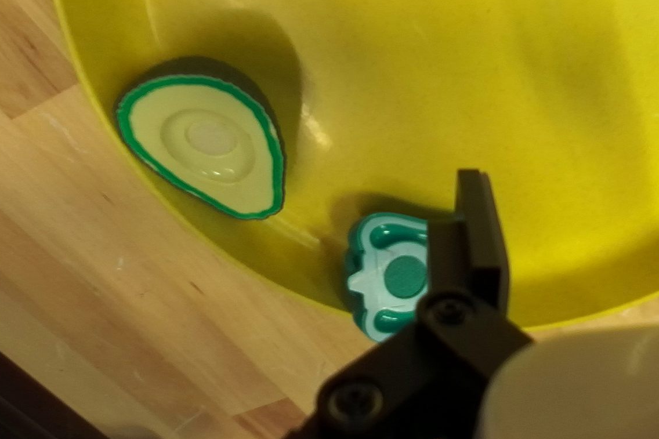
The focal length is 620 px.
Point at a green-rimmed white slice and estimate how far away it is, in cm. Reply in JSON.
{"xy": [195, 118], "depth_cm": 19.3}
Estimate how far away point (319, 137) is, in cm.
22.3
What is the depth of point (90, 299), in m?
0.27
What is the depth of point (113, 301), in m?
0.27
